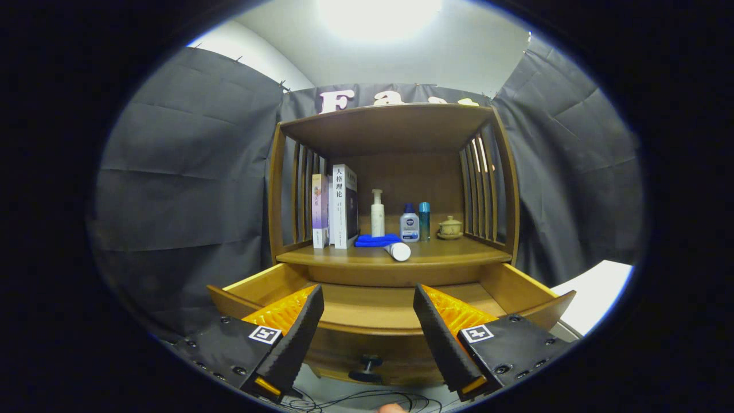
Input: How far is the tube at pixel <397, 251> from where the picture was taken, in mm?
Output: 360 millimetres
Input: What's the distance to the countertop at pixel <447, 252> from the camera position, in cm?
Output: 42.3 centimetres
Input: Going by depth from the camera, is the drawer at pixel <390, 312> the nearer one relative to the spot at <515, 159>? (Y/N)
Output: Y
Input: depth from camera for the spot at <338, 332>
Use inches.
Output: 6.2 inches
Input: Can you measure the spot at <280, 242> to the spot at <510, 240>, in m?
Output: 0.535 metres
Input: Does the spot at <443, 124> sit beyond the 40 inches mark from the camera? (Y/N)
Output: N
